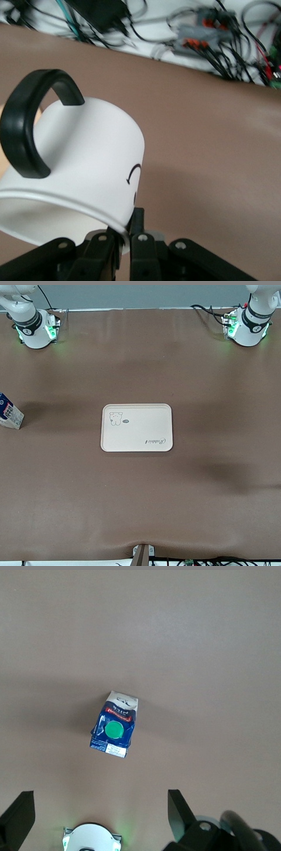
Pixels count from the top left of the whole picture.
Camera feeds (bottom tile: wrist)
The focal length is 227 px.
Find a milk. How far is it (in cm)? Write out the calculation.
Position in the image: (115, 730)
Edge pixels: (98, 718), (133, 729)
Size in the image = √((133 − 98)² + (729 − 718)²) = 37 px
Physical size ≈ 7.0 cm
Distance from the camera = focal length × physical size / size in the image = 227 × 7.0 / 37 = 42.9 cm
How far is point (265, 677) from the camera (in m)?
0.573
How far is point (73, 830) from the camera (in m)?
0.735
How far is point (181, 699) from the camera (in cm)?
60.2
